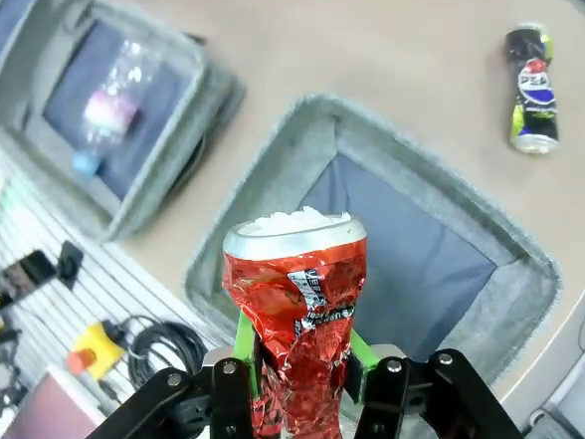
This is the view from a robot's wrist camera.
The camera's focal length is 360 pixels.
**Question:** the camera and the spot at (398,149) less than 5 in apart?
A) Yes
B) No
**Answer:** B

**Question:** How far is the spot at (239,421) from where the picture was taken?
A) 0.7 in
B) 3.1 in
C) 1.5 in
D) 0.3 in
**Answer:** B

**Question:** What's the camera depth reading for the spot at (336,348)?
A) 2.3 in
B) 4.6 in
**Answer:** B

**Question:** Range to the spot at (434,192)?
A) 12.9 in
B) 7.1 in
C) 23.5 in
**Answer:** A

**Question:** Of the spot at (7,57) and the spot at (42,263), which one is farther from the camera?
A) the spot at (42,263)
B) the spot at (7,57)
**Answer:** A

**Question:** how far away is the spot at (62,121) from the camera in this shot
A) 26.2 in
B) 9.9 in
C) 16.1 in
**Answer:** C

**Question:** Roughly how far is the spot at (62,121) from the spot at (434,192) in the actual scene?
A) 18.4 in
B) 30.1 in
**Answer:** A

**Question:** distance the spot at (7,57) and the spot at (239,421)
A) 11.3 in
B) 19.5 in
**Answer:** B

